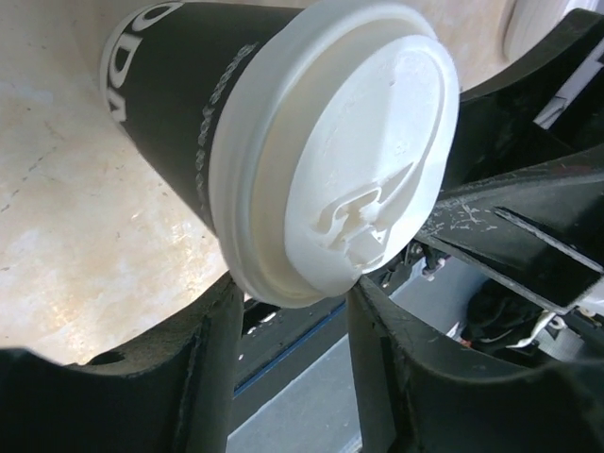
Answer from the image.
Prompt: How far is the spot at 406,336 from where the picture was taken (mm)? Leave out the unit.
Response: 87

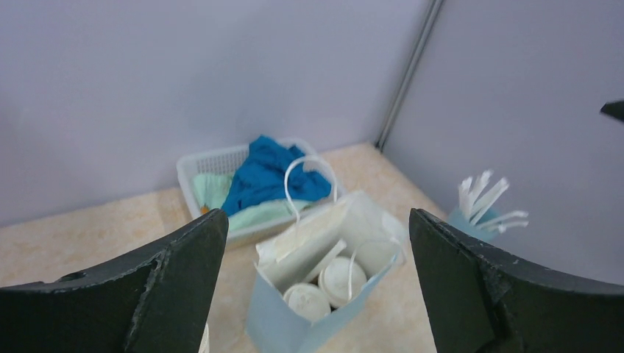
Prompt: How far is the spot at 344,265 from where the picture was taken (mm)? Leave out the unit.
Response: 569

